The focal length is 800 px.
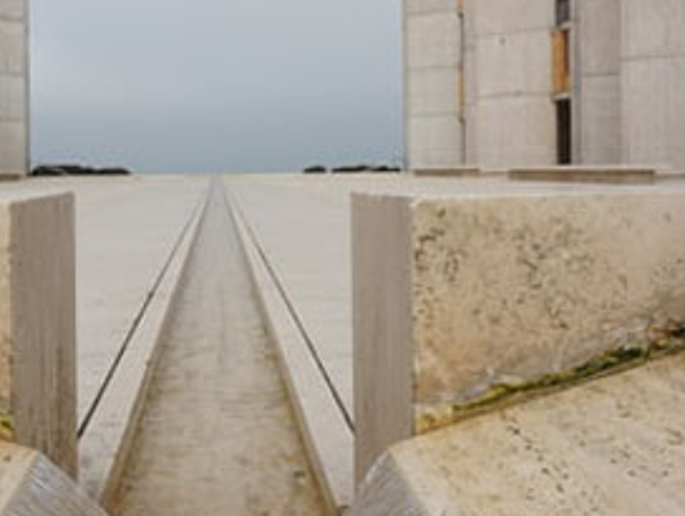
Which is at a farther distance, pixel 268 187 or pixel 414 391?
pixel 268 187

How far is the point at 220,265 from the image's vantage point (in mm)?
11865

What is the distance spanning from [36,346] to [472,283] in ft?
4.92

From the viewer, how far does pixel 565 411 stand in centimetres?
254

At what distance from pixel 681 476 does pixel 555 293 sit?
68cm

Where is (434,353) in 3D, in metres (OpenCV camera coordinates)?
(0.26, 0.28, 2.55)

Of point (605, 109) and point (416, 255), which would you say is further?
point (605, 109)

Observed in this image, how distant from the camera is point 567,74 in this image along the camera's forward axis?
971 inches

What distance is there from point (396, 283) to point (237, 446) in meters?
2.64

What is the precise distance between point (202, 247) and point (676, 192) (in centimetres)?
1137

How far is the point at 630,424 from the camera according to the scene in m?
2.43

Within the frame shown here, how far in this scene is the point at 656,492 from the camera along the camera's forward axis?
82.2 inches

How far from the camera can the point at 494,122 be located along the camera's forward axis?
26119 millimetres

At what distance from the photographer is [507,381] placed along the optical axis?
8.61ft

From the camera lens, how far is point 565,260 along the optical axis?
2654 millimetres

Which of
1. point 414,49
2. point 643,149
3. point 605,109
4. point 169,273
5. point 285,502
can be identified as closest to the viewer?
point 285,502

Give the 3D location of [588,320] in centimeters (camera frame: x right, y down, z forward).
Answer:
(75, 18, 269)

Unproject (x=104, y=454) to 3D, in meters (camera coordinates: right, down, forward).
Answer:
(-1.18, 0.97, 3.95)

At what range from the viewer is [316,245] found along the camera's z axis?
11.7 meters

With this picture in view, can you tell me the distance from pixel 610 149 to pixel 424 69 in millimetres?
13768

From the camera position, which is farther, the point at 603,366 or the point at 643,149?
the point at 643,149

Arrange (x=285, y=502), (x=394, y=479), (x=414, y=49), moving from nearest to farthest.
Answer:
(x=394, y=479) < (x=285, y=502) < (x=414, y=49)

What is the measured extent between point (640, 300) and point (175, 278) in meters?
6.89
